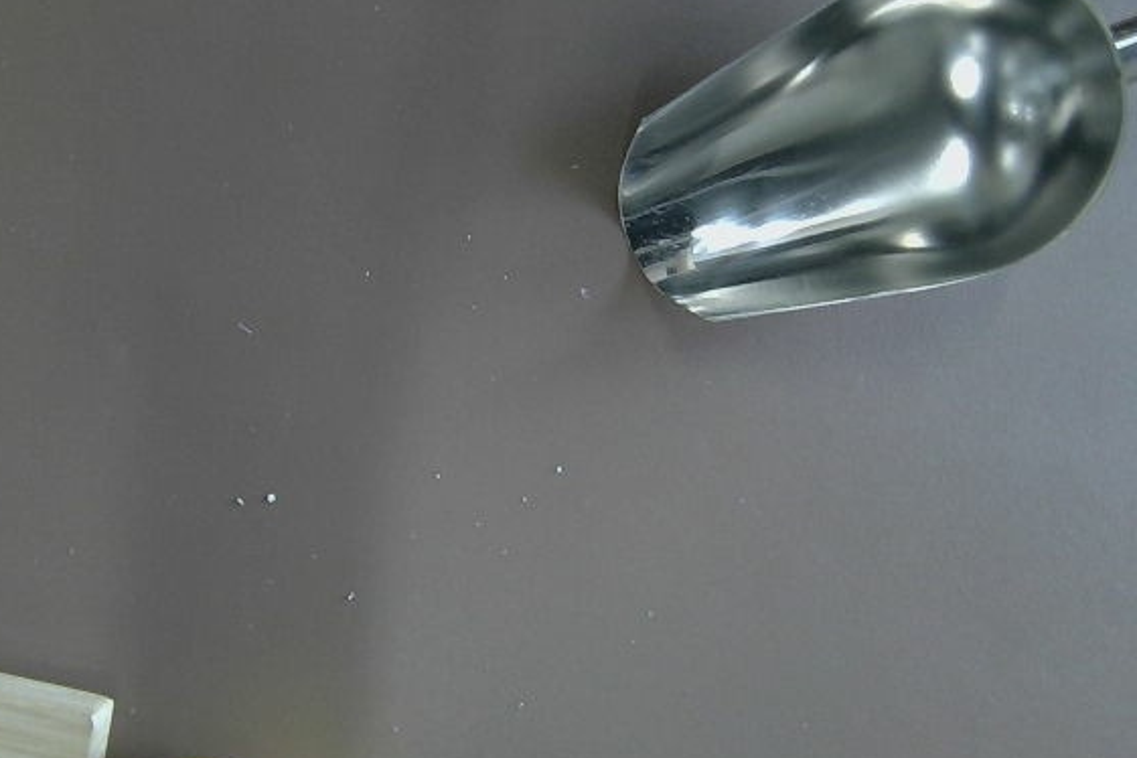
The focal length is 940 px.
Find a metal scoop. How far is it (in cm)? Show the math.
Position in the image: (908, 140)
Endpoints: (817, 14), (964, 278)
Size in the image = sqrt((964 - 817)**2 + (278 - 14)**2) = 302 px
Physical size ~ 9.6 cm
Depth = focal length * physical size / size in the image = 940 * 9.6 / 302 = 29.9 cm
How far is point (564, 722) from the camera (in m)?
0.341
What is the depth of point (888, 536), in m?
0.334
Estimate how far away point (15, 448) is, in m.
0.335
